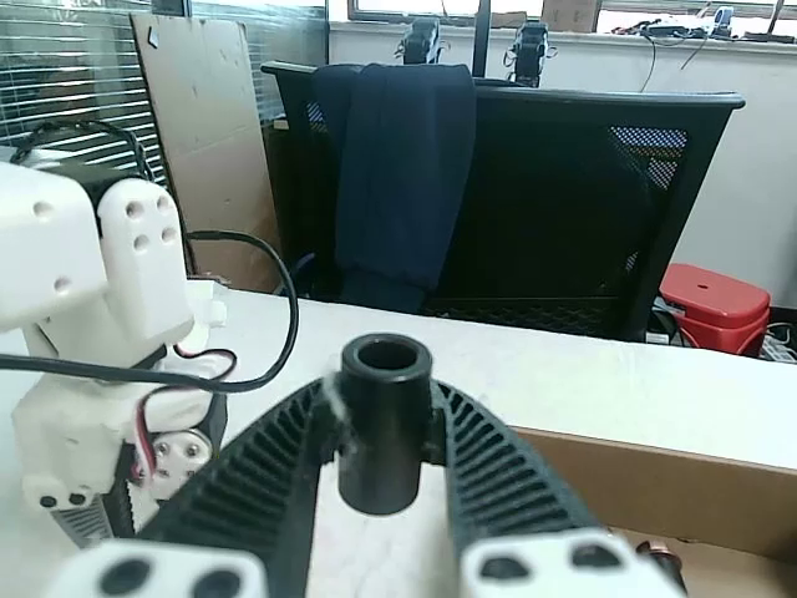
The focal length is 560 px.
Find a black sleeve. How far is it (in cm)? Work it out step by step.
Pixel: (385, 430)
Edges: (377, 334), (377, 515)
Size in pixels = 515 - 334 = 181 px
Physical size: about 4.1 cm
Depth = focal length * physical size / size in pixels = 560 * 4.1 / 181 = 12.7 cm
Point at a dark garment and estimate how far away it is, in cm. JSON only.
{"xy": [399, 173], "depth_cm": 61.1}
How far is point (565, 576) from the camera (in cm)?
7.2
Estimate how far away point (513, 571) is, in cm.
7.3
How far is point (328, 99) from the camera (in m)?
0.609
